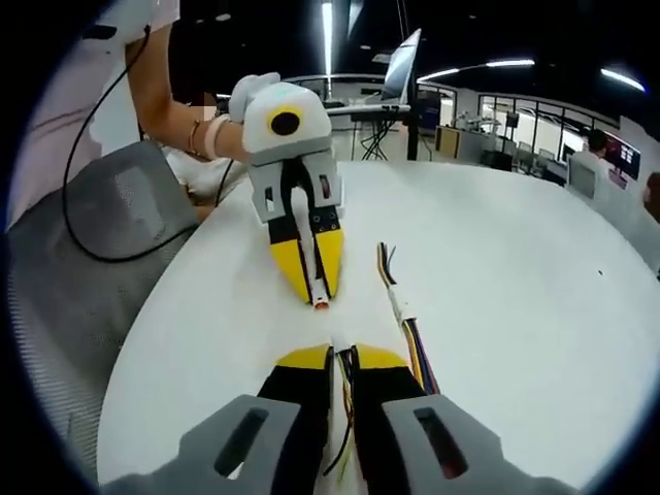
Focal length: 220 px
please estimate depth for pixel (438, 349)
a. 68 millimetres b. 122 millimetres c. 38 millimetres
b. 122 millimetres
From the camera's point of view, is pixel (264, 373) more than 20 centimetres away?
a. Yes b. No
b. No
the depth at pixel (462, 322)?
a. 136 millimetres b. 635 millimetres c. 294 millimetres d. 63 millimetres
a. 136 millimetres
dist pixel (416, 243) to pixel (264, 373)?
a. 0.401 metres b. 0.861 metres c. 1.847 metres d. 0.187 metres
d. 0.187 metres
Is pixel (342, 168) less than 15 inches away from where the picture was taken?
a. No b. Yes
a. No
